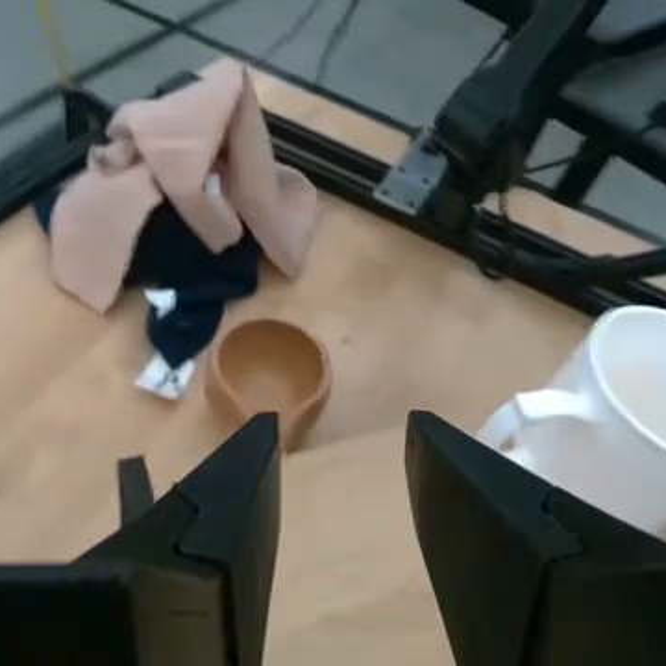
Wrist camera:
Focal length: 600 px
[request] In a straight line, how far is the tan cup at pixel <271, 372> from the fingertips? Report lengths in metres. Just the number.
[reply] 0.372
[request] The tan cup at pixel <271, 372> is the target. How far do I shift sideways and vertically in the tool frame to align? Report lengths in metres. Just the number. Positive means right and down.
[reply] (-0.028, 0.134)
